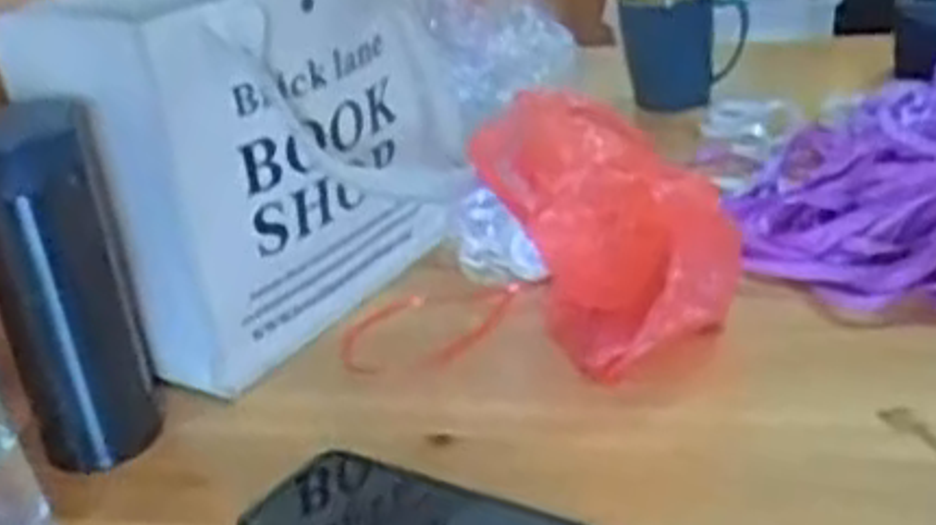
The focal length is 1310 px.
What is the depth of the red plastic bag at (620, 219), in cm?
75.9
